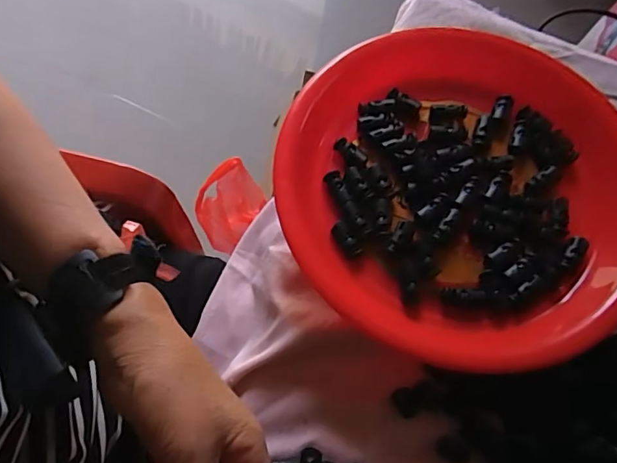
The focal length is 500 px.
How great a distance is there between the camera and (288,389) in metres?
0.342

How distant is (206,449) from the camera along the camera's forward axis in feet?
0.770

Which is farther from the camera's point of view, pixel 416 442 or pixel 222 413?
pixel 416 442

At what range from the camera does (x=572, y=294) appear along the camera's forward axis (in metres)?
0.357

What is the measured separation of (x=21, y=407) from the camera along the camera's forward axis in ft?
0.839

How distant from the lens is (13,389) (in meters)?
0.255

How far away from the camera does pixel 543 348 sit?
0.325 meters

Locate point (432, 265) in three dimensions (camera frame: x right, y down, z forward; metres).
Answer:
(0.085, 0.025, 0.357)

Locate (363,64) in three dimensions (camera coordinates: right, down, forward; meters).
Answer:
(0.040, -0.125, 0.404)

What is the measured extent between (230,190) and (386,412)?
1.304ft

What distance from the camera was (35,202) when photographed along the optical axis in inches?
10.51

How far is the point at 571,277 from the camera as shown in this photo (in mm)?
363

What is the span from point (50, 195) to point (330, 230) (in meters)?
0.182

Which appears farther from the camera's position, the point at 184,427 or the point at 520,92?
the point at 520,92

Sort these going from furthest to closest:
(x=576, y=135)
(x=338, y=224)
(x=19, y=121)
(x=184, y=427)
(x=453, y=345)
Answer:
(x=576, y=135) → (x=338, y=224) → (x=453, y=345) → (x=19, y=121) → (x=184, y=427)

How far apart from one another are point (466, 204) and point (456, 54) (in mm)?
127

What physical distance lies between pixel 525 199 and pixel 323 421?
21.2 centimetres

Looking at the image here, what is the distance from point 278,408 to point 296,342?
1.89 inches

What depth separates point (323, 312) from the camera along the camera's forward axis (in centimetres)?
35.3

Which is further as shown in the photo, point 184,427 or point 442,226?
point 442,226

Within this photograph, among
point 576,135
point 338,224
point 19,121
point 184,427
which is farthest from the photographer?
point 576,135

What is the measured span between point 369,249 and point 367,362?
7.8cm

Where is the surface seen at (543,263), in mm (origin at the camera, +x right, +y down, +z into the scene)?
(159, 24, 362)
